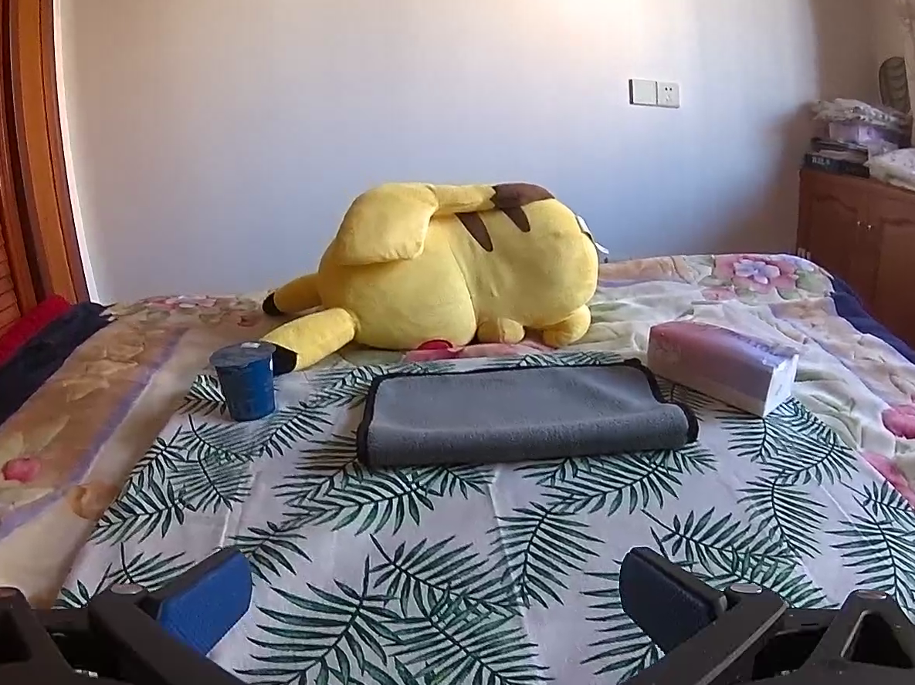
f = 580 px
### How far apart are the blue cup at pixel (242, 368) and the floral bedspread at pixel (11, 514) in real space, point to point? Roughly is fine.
27 cm

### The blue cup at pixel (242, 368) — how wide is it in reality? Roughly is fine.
5 cm

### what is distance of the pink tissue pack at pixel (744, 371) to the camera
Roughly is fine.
51 cm

